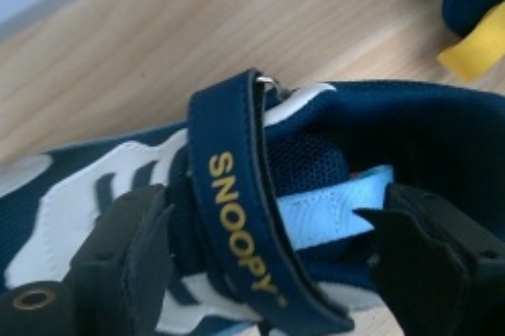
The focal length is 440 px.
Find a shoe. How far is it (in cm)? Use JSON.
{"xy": [277, 157], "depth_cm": 14.5}
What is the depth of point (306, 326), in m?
0.140
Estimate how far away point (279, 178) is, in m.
0.144
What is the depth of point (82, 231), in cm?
14.1
